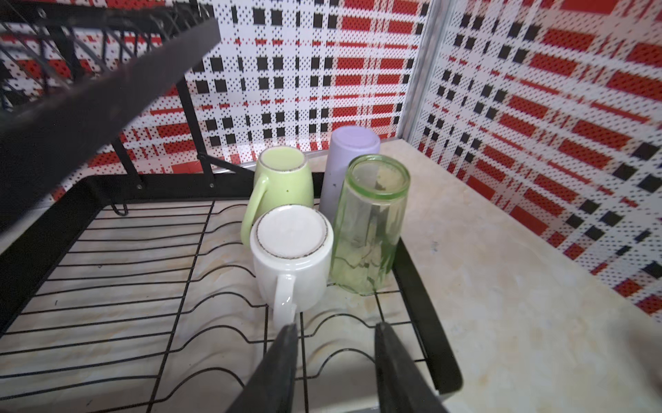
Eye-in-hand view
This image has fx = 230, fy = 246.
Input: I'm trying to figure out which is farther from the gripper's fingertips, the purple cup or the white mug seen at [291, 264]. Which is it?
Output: the purple cup
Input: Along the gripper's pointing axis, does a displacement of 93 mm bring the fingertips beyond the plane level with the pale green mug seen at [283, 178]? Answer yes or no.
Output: no
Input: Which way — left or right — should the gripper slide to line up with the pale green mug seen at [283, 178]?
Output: left
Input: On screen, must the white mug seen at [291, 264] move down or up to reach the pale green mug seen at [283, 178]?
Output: up
